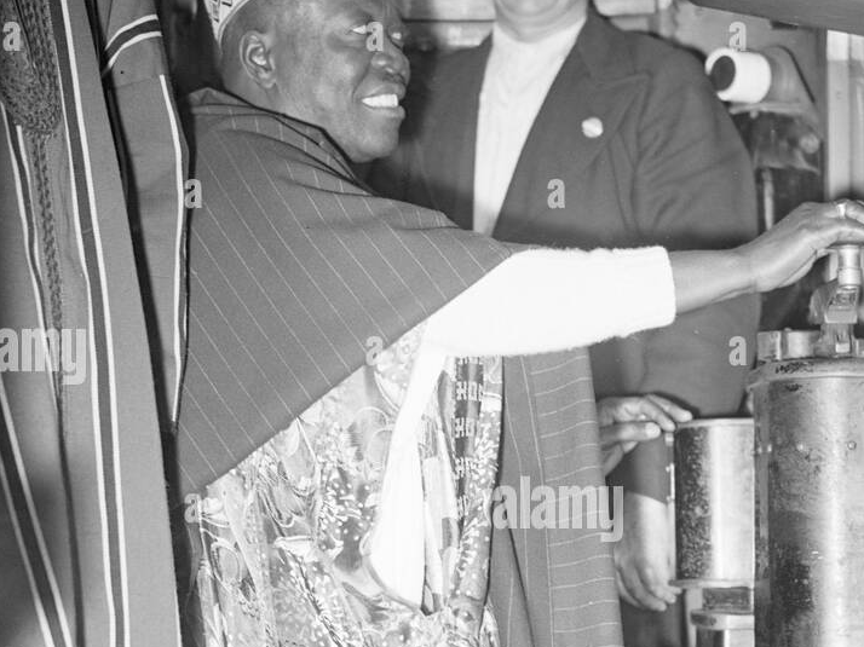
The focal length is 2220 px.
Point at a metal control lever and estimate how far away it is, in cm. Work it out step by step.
Position in the image: (840, 304)
Edge pixels: (834, 354), (847, 246)
Size in pixels = sqrt((847 - 834)^2 + (354 - 246)^2) = 109 px
Real size: about 12.7 cm
Distance = focal length * real size / size in pixels = 2220 * 12.7 / 109 = 258.7 cm
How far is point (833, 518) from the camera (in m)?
2.549
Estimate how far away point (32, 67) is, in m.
2.200
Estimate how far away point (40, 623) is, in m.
2.181
